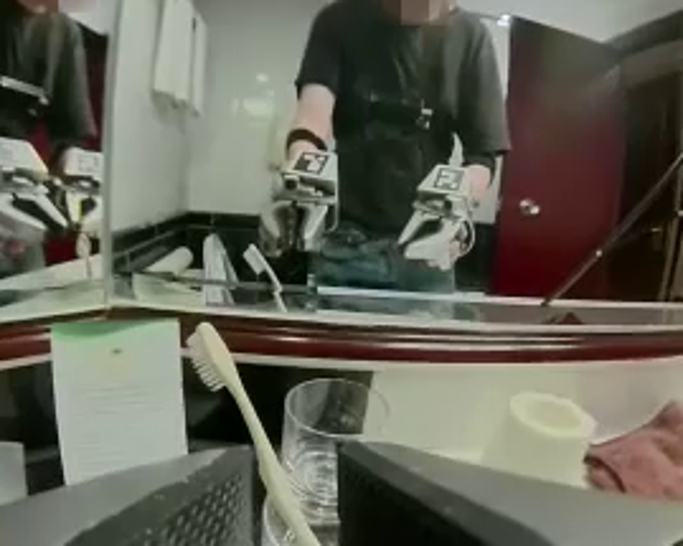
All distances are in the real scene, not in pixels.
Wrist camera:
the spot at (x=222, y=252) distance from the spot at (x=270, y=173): 53 centimetres
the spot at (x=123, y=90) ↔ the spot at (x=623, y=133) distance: 219 centimetres
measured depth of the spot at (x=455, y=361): 34 centimetres
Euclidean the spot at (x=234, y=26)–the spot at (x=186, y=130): 55 centimetres
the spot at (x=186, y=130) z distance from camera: 146 centimetres
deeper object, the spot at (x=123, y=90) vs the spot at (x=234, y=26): The spot at (x=234, y=26)
